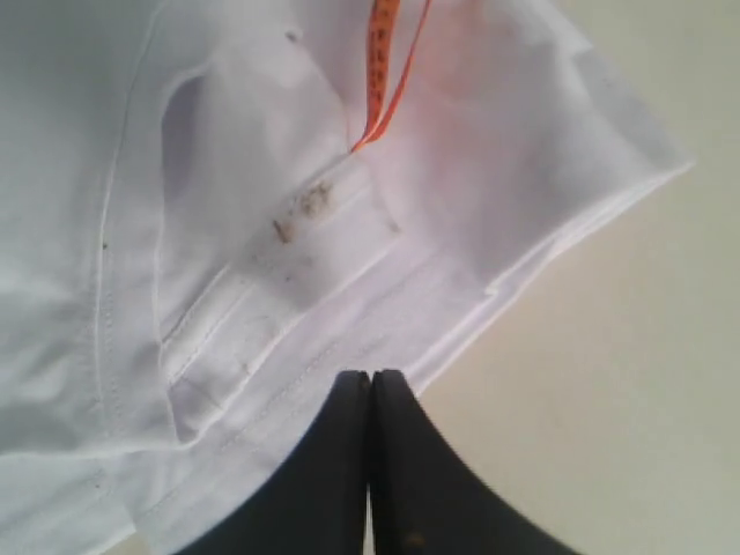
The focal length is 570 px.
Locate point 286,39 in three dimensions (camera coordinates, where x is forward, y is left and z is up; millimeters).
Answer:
(175, 25, 66)

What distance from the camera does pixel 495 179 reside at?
174 mm

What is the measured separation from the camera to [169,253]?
0.578ft

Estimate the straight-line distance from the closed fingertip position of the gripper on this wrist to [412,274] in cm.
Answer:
6.2

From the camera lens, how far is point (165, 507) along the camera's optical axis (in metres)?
0.174

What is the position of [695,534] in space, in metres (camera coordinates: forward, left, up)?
(0.170, -0.097, -0.082)

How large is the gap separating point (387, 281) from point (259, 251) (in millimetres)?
40

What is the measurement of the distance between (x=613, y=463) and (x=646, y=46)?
0.405 feet

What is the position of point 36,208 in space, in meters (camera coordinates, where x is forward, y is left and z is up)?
(0.173, 0.100, 0.014)

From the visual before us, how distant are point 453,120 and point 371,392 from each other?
0.336 feet

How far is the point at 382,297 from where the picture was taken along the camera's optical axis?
0.174 meters

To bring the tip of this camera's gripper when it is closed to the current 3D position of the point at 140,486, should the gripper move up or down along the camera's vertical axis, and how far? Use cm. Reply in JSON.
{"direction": "down", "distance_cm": 3.8}

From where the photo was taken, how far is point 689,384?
170mm

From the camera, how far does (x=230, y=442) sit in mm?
173

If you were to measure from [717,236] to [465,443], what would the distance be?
96mm

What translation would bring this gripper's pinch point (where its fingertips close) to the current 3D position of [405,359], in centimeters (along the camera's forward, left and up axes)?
(5.2, -1.2, 0.1)

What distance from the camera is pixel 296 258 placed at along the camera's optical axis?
6.70 inches

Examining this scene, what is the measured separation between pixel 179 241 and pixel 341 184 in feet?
0.174

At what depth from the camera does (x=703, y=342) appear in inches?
6.66

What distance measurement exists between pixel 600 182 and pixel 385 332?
77 millimetres

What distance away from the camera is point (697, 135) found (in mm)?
169

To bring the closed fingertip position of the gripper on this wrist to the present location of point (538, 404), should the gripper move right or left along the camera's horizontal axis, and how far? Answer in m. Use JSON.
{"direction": "right", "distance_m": 0.052}
